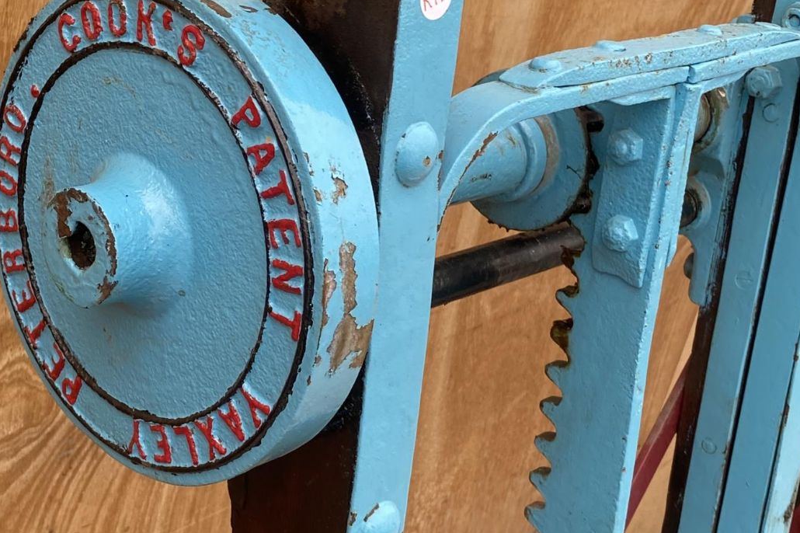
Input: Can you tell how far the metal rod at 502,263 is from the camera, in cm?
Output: 94.5 cm
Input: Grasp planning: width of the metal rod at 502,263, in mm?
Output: 22 mm
